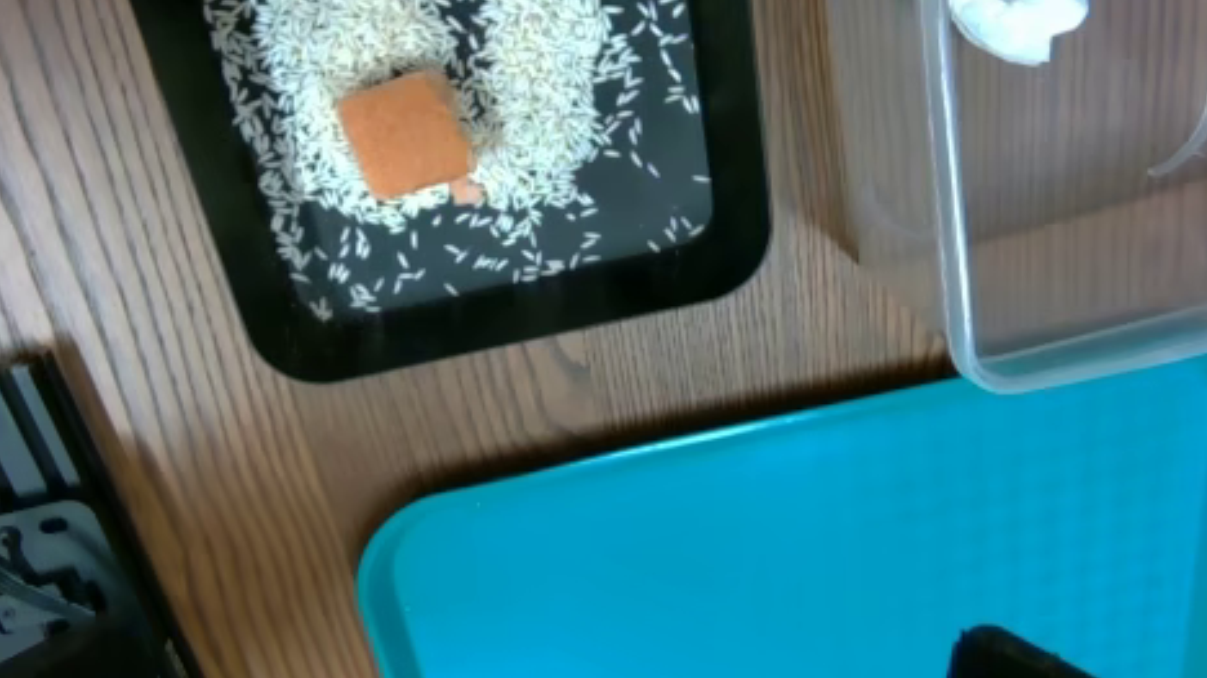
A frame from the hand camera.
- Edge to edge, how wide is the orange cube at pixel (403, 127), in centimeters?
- Roughly 3.6 cm.
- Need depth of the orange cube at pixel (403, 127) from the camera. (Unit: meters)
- Roughly 0.280 m.
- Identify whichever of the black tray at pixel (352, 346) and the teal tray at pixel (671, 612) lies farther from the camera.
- The teal tray.
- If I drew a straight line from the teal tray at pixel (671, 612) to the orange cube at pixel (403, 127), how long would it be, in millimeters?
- Roughly 251 mm.
